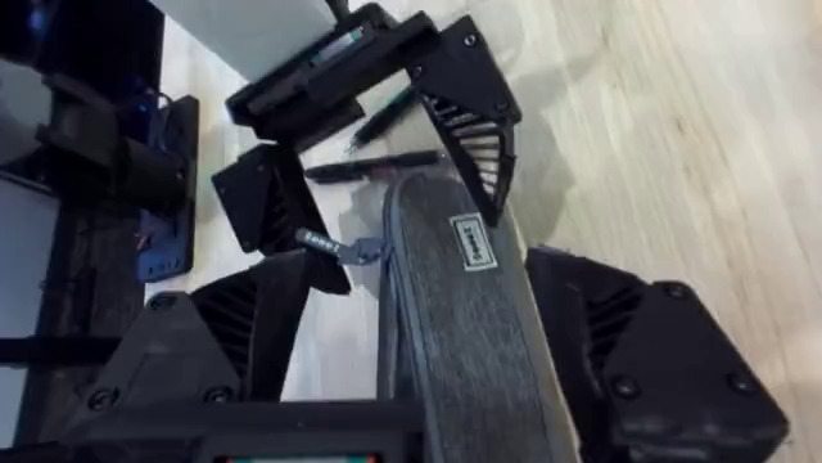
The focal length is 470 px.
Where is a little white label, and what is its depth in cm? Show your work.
Pixel: (466, 224)
Edge pixels: (465, 214), (482, 269)
Apparent size = √((482 - 465)² + (269 - 214)²) = 58 px
True size ≈ 3.5 cm
Depth = focal length × true size / apparent size = 470 × 3.5 / 58 = 28.4 cm
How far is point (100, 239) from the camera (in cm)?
203.7
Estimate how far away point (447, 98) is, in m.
0.230
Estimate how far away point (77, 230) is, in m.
2.137
